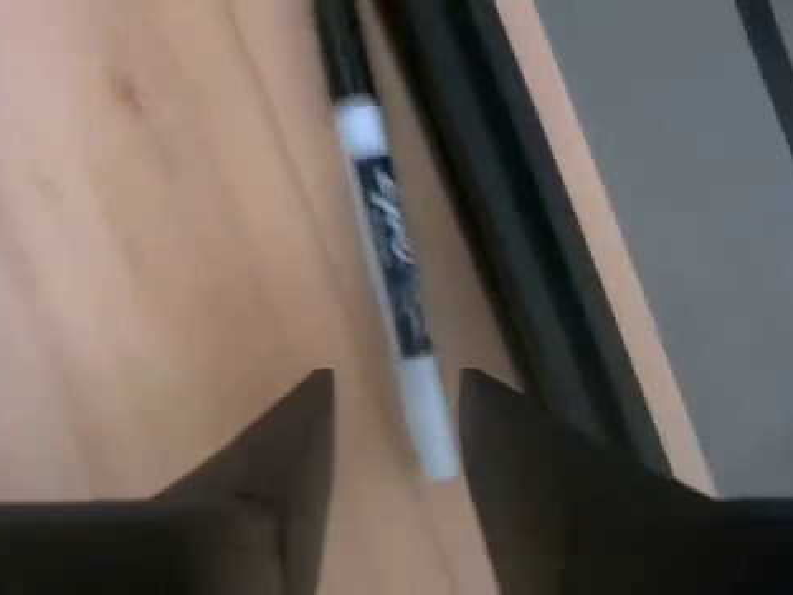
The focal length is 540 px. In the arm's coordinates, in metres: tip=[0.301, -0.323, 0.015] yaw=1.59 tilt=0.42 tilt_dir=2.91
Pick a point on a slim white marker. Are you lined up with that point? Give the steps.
Slim white marker: at (359, 116)
Going straight down, the gripper lands at: (380, 380)
Error right in the picture ≈ -0.007 m
Error up in the picture ≈ 0.061 m
Picture right, in the arm's axes = (cos(yaw), sin(yaw)) = (cos(1.59), sin(1.59)) = (-0.019, 1.000)
Picture up, in the arm's axes = (-sin(yaw), cos(yaw)) = (-1.000, -0.019)
Move = error right × picture right + error up × picture up = -0.007 × (-0.019, 1.000) + 0.061 × (-1.000, -0.019) = (-0.061, -0.008) m
Target = tip + move = (0.301, -0.323) + (-0.061, -0.008) = (0.240, -0.331) m
Length of the move = √((-0.061)² + (-0.008)²) = 0.062 m
Lined up (within 0.02 m)? 0.062 ≥ 0.02, so no
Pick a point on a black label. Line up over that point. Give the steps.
Black label: at (380, 195)
Going straight down, the gripper lands at: (380, 380)
Error right in the picture ≈ -0.002 m
Error up in the picture ≈ 0.043 m
Picture right, in the arm's axes = (cos(yaw), sin(yaw)) = (cos(1.59), sin(1.59)) = (-0.019, 1.000)
Picture up, in the arm's axes = (-sin(yaw), cos(yaw)) = (-1.000, -0.019)
Move = error right × picture right + error up × picture up = -0.002 × (-0.019, 1.000) + 0.043 × (-1.000, -0.019) = (-0.043, -0.003) m
Target = tip + move = (0.301, -0.323) + (-0.043, -0.003) = (0.258, -0.326) m
Length of the move = √((-0.043)² + (-0.003)²) = 0.043 m
Lined up already (within 0.02 m)? 0.043 ≥ 0.02, so no
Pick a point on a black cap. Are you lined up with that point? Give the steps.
Black cap: at (347, 71)
Going straight down, the gripper lands at: (380, 380)
Error right in the picture ≈ -0.010 m
Error up in the picture ≈ 0.071 m
Picture right, in the arm's axes = (cos(yaw), sin(yaw)) = (cos(1.59), sin(1.59)) = (-0.019, 1.000)
Picture up, in the arm's axes = (-sin(yaw), cos(yaw)) = (-1.000, -0.019)
Move = error right × picture right + error up × picture up = -0.010 × (-0.019, 1.000) + 0.071 × (-1.000, -0.019) = (-0.071, -0.011) m
Target = tip + move = (0.301, -0.323) + (-0.071, -0.011) = (0.230, -0.334) m
Length of the move = √((-0.071)² + (-0.011)²) = 0.072 m
Lined up (within 0.02 m)? 0.072 ≥ 0.02, so no
